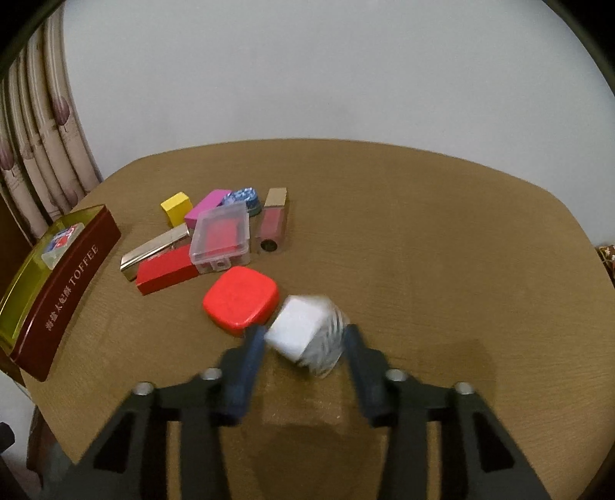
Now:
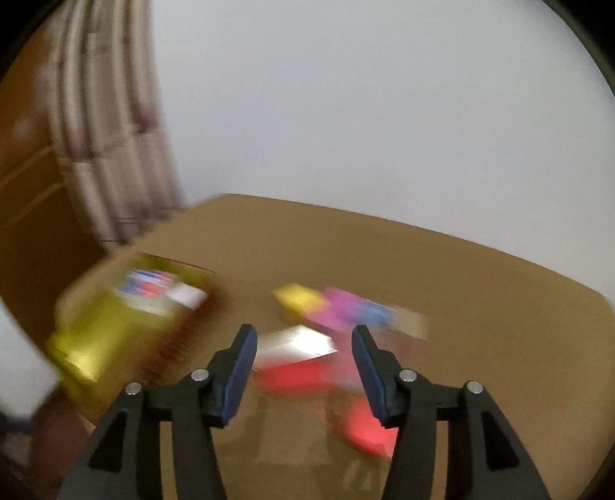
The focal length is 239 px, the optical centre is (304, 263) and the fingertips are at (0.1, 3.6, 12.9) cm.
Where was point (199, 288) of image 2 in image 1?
[92, 221]
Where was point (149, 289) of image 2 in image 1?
[59, 241]
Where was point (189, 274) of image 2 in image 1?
[88, 216]
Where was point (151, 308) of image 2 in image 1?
[58, 255]
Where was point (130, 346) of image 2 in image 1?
[40, 294]
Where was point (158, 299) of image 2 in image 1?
[64, 245]
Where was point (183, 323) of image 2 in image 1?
[77, 252]
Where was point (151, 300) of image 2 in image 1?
[59, 249]
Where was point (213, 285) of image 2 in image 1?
[104, 215]
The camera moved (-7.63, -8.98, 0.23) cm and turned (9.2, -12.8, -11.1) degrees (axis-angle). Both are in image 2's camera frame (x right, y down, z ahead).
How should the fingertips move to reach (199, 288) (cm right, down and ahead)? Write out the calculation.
In image 1: (92, 221)
Lens distortion: too large to triangulate
Depth: about 26.2 cm
Right of the camera: about -12.4 cm
Down from the camera: about 3.0 cm
Offset = (right, down, depth) - fingertips = (-12.4, 3.0, 26.2) - (0.1, 3.6, 12.9) = (-12.5, -0.6, 13.3) cm
Would the fingertips close on that exact spot? no
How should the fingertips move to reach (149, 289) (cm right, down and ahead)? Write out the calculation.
In image 1: (59, 241)
Lens distortion: too large to triangulate
Depth: about 27.2 cm
Right of the camera: about -21.0 cm
Down from the camera: about 3.5 cm
Offset = (right, down, depth) - fingertips = (-21.0, 3.5, 27.2) - (0.1, 3.6, 12.9) = (-21.1, -0.1, 14.3) cm
Would the fingertips close on that exact spot? no
